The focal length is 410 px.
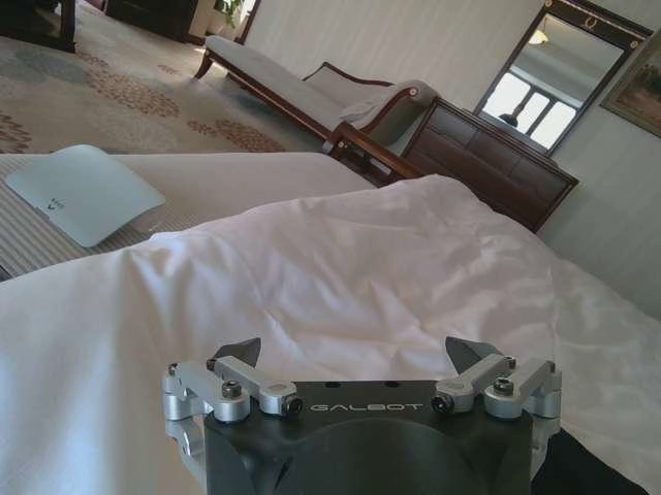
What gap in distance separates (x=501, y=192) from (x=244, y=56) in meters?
2.213

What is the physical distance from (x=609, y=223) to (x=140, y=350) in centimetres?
345.7

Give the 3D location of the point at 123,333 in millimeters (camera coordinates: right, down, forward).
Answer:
(-139, 54, 270)

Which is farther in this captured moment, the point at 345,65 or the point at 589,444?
the point at 345,65

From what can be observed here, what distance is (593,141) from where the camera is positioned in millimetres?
2898

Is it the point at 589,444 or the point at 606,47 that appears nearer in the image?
the point at 589,444

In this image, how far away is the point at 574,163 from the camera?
2.971m

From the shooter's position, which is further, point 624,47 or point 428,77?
point 428,77

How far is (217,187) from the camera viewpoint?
3.158ft

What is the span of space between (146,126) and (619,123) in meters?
3.052

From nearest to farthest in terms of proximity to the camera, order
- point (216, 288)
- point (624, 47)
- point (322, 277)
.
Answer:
point (216, 288)
point (322, 277)
point (624, 47)

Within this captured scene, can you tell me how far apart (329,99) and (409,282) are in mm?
3147

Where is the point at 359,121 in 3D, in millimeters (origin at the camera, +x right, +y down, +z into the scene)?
(203, -942, 2932)

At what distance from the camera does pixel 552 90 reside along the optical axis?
291.0 centimetres

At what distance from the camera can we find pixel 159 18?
3.841 metres

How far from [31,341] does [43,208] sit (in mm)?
456

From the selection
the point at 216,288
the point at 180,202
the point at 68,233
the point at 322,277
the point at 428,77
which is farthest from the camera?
the point at 428,77

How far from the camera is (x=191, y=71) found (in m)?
3.398

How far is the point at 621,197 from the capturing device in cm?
289.7

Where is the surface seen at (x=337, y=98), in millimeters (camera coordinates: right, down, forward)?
(47, -1299, 3442)

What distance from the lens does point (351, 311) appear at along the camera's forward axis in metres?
0.475

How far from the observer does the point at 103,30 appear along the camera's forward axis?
310.5 cm

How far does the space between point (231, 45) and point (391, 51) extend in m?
1.294
